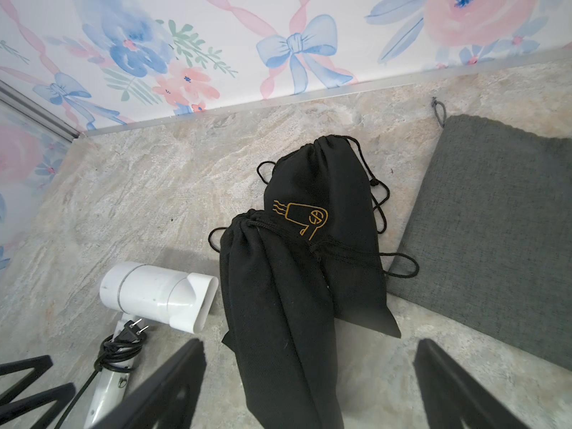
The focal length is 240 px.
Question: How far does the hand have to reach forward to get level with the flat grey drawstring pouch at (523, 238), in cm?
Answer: 17.4 cm

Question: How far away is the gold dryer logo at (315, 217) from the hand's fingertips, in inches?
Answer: 8.0 in

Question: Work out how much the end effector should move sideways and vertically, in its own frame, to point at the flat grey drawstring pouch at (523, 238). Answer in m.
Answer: 0.238 m right, 0.057 m down

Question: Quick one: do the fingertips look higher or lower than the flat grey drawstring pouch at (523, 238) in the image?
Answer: lower

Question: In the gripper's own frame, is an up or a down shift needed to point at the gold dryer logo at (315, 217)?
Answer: down

